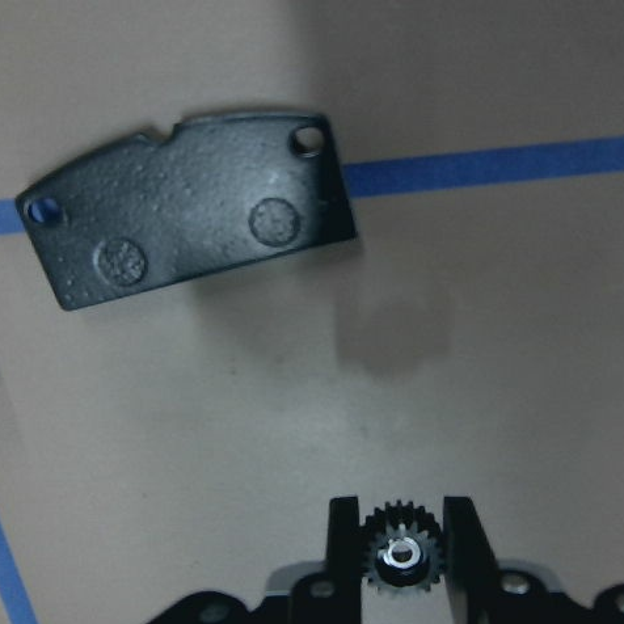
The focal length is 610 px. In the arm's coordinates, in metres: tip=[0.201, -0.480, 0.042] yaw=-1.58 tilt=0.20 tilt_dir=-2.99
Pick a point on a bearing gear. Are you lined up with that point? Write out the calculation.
Bearing gear: pixel (404, 553)
Spot straight below the gripper: (400, 535)
Error right in the picture ≈ 0.000 m
Error up in the picture ≈ -0.001 m
Picture right, in the arm's axes = (cos(yaw), sin(yaw)) = (cos(-1.58), sin(-1.58)) = (-0.009, -1.000)
Picture up, in the arm's axes = (-sin(yaw), cos(yaw)) = (1.000, -0.009)
Move = error right × picture right + error up × picture up = 0.000 × (-0.009, -1.000) + (-0.001) × (1.000, -0.009) = (-0.001, 0.000) m
Goal = tip + move = (0.201, -0.480) + (-0.001, 0.000) = (0.200, -0.480) m
Length of the move = √((-0.001)² + 0.000²) = 0.001 m
Lined up (within 0.02 m)? 0.001 < 0.02, so yes
